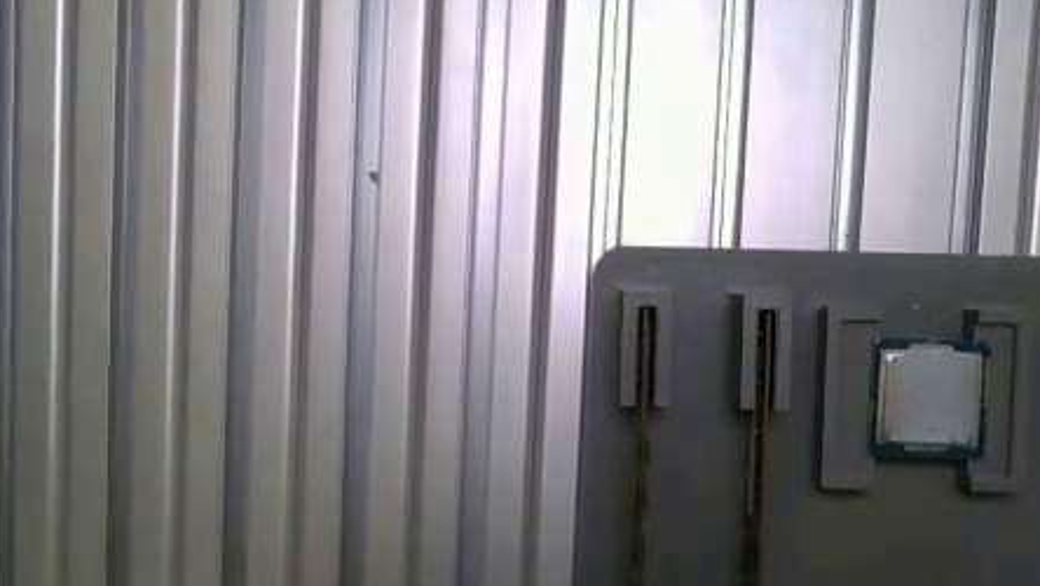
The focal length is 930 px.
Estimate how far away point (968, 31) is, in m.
0.300
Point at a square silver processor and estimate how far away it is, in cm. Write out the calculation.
Location: (931, 383)
Edge pixels: (927, 455), (931, 343)
Apparent span = √((931 − 927)² + (455 − 343)²) = 112 px
Actual span ≈ 3.5 cm
Depth = focal length × actual span ÷ apparent span = 930 × 3.5 ÷ 112 = 29.1 cm
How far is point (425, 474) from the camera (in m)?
0.307
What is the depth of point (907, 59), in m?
0.298
